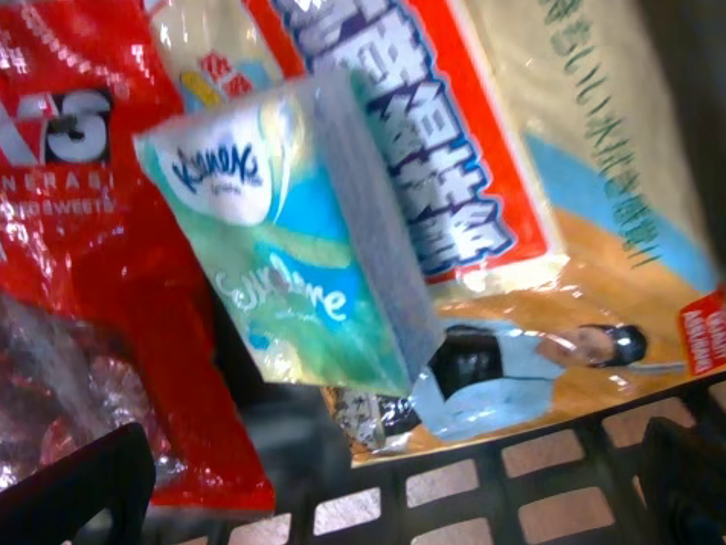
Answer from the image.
[INFO] the spot at <653, 212> depth: 0.115 m
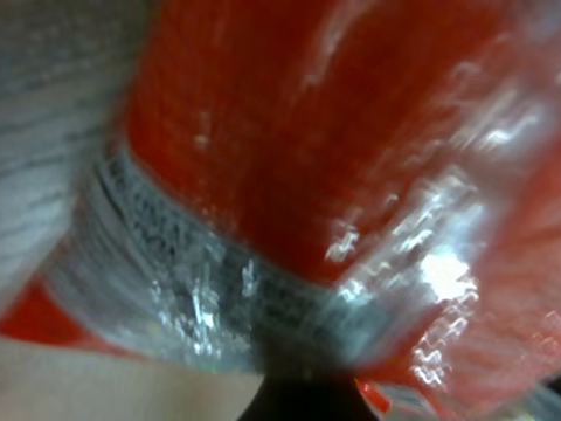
[INFO] the spot at <59, 142> depth: 0.092 m
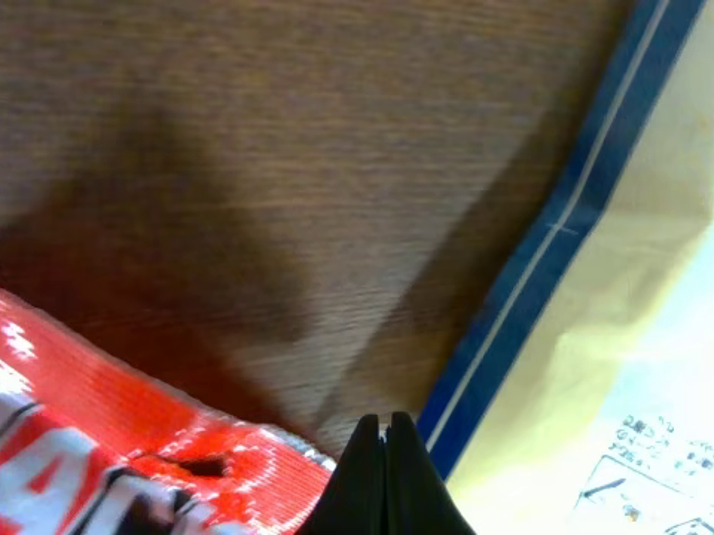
[INFO] the spot at <622, 344> depth: 0.115 m
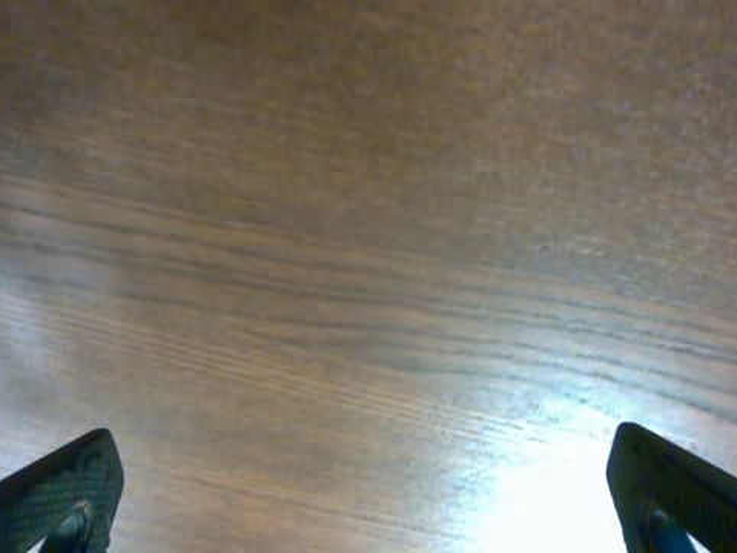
[INFO] the spot at <588, 288> depth: 0.152 m
